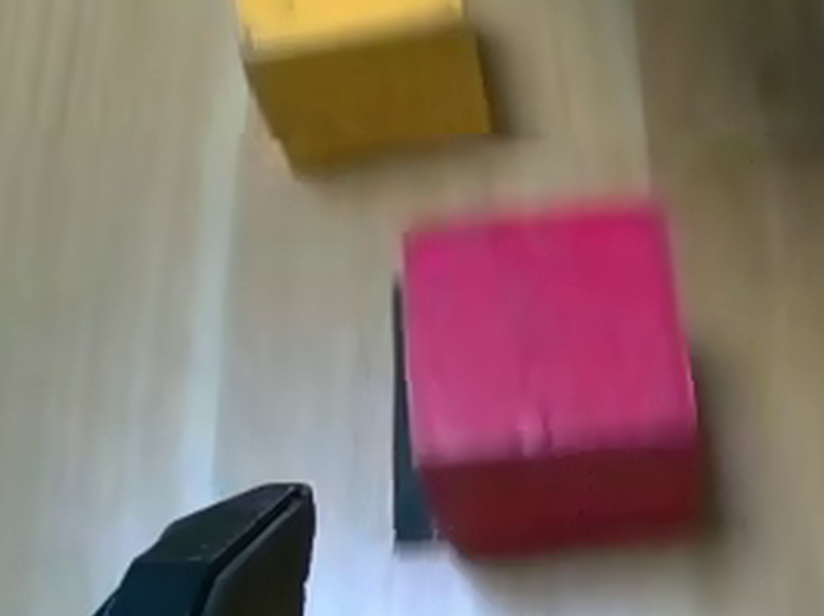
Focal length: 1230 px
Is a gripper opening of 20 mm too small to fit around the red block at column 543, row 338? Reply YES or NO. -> YES
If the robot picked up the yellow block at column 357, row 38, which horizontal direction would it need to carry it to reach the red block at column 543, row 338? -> right
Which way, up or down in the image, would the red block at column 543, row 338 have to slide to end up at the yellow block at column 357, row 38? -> up
